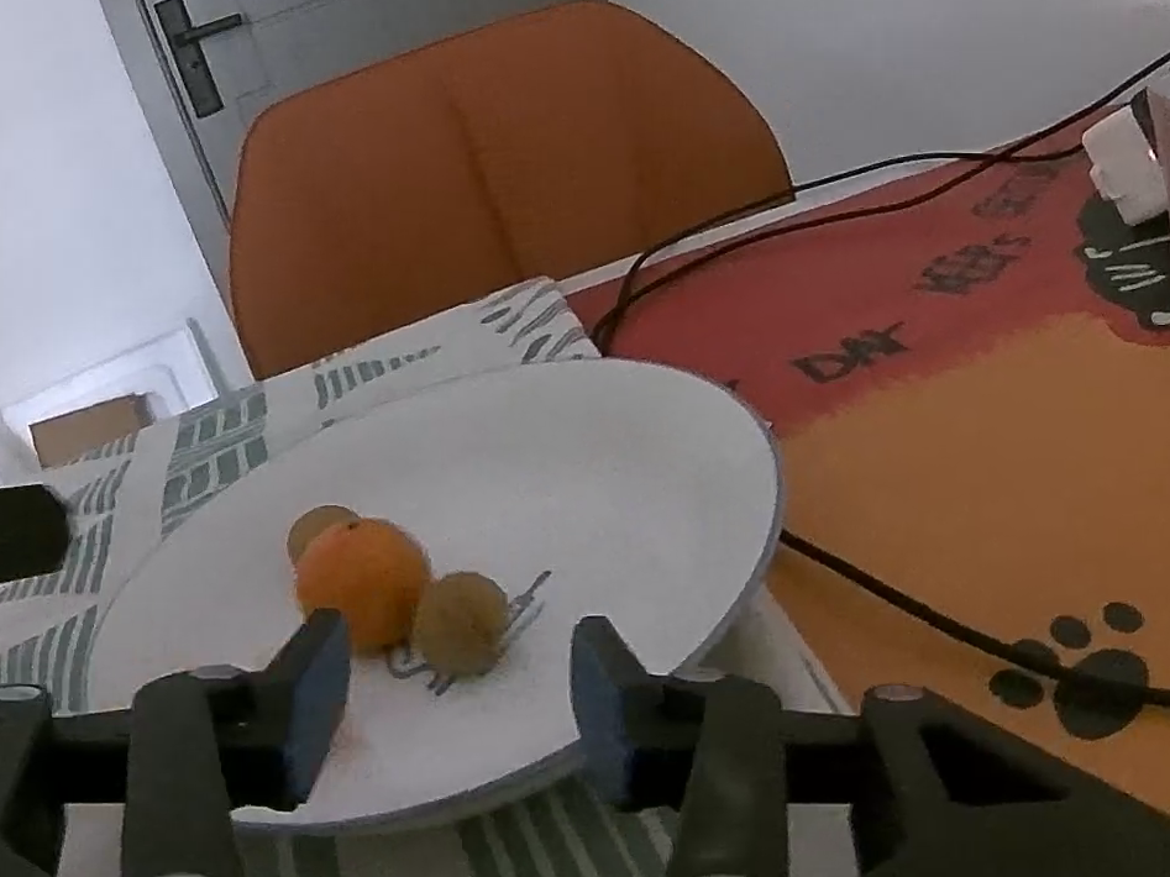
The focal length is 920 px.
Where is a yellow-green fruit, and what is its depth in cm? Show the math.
Pixel: (466, 613)
Opposite edges: (448, 676), (472, 573)
Span in pixels = sqrt((472 - 448)^2 + (676 - 573)^2) = 106 px
Physical span: about 2.9 cm
Depth = focal length * physical span / span in pixels = 920 * 2.9 / 106 = 25.2 cm
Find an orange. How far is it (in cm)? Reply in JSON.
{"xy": [363, 568], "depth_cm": 25.9}
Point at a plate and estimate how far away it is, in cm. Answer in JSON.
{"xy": [617, 490], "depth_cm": 28.4}
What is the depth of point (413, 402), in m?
0.34
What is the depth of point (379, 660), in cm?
26.7
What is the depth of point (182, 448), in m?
0.49
